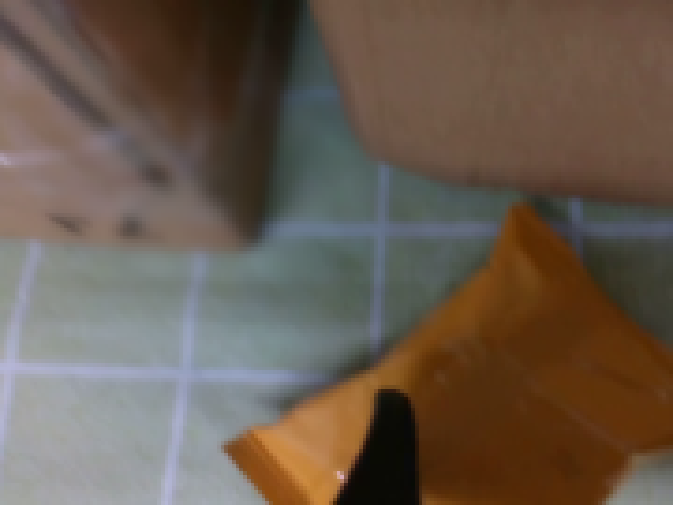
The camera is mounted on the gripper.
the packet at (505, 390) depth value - 6 inches.
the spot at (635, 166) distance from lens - 5 inches.
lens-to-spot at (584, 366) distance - 6 inches.
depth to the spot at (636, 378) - 6 inches.
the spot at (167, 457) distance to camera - 6 inches.
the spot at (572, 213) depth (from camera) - 7 inches.
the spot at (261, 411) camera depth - 6 inches.
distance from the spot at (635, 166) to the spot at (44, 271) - 6 inches.
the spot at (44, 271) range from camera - 7 inches.
